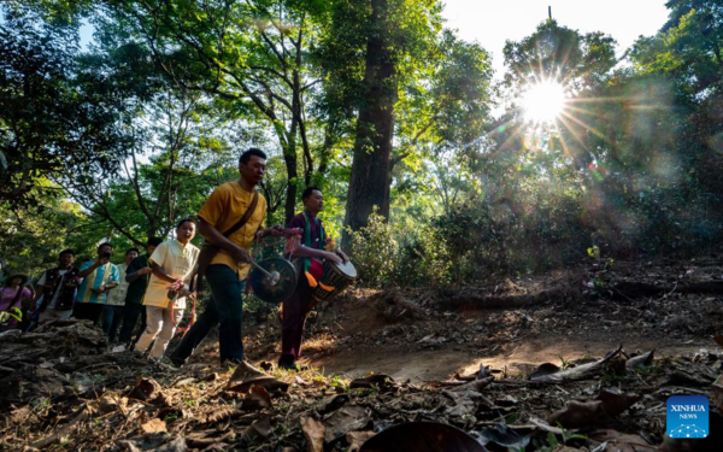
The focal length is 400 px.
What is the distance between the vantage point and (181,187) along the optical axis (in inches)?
674

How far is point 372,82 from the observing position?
1102 centimetres

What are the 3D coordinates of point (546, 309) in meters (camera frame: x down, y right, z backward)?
(1.28, 2.85, -6.14)

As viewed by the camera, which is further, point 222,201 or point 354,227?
point 354,227

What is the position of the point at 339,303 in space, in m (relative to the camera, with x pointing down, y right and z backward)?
(1.67, -0.48, -8.63)

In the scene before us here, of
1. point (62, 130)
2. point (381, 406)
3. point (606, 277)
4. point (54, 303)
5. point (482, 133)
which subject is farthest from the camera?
point (482, 133)

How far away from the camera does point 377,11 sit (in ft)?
36.8

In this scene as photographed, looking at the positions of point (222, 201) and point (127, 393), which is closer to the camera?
point (127, 393)

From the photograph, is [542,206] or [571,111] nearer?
[542,206]

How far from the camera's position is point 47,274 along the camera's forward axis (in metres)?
7.52

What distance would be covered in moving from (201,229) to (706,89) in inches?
696

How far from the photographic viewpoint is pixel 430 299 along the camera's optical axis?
748cm

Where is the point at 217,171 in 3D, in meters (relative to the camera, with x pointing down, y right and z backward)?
(-2.43, -6.46, -17.86)

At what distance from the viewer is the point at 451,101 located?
512 inches

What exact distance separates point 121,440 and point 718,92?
15454 mm

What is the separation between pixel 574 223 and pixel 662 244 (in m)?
1.75

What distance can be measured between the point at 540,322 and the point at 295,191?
12.7 metres

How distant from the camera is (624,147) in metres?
13.3

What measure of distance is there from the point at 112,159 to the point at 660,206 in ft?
45.4

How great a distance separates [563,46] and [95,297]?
1836cm

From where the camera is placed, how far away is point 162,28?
12.4m

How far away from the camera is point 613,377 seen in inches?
83.0

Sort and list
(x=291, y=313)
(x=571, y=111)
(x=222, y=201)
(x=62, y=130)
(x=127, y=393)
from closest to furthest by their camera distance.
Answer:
(x=127, y=393) → (x=222, y=201) → (x=291, y=313) → (x=62, y=130) → (x=571, y=111)
